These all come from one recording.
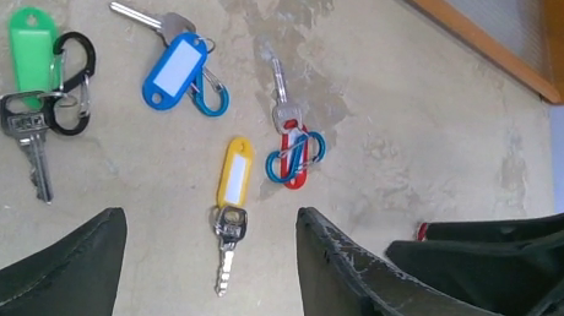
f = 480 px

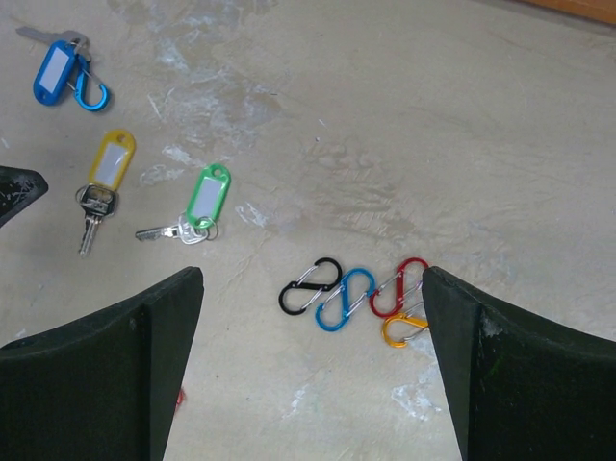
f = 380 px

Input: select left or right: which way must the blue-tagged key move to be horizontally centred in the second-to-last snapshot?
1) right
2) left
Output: 1
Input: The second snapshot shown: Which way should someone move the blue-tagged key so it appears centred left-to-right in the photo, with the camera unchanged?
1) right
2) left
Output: 1
